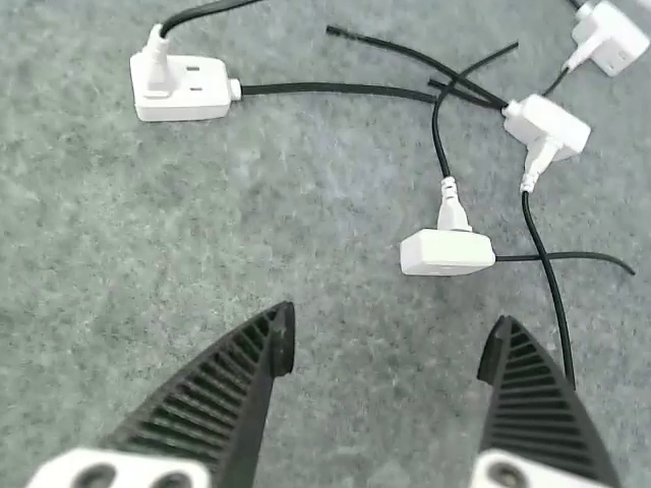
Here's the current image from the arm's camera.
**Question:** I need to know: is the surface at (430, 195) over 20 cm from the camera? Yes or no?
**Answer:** Yes

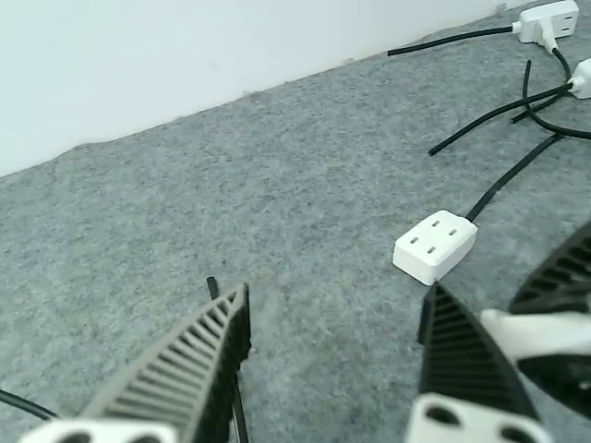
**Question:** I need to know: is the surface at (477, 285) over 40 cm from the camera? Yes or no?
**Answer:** No

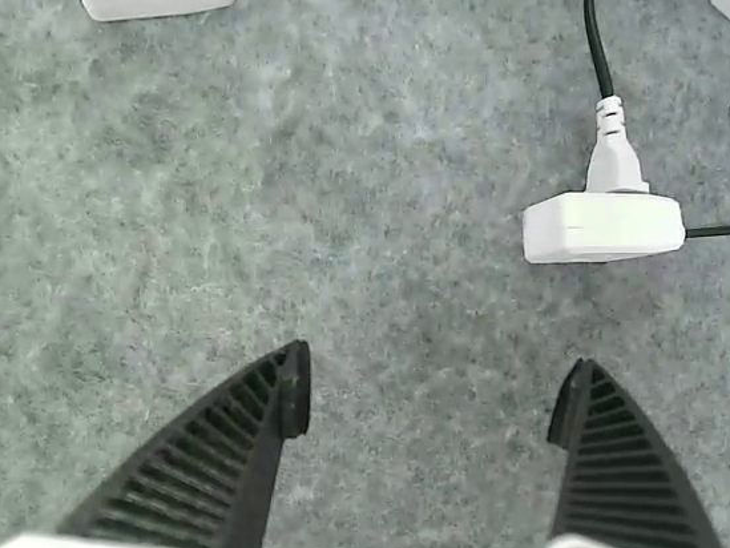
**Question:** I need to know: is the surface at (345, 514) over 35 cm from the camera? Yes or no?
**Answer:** No

